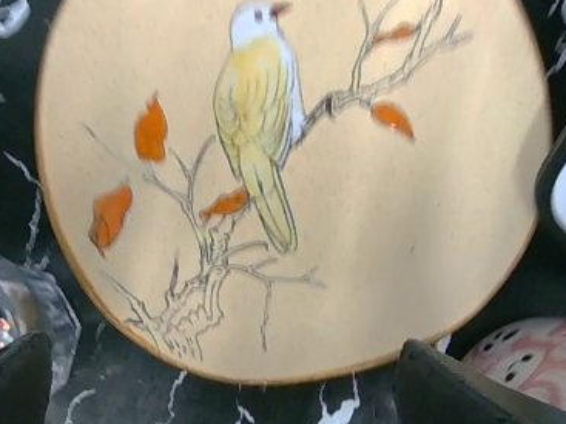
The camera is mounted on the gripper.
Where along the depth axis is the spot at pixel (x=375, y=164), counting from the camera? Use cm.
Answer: about 25.8 cm
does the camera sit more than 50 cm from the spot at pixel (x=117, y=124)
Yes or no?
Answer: no
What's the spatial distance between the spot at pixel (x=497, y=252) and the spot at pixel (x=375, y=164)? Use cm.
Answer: about 5.9 cm
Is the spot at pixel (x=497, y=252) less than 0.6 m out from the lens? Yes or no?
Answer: yes
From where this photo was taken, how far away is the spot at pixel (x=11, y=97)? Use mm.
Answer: about 263 mm
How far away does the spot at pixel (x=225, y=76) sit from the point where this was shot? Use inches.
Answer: about 10.2 in
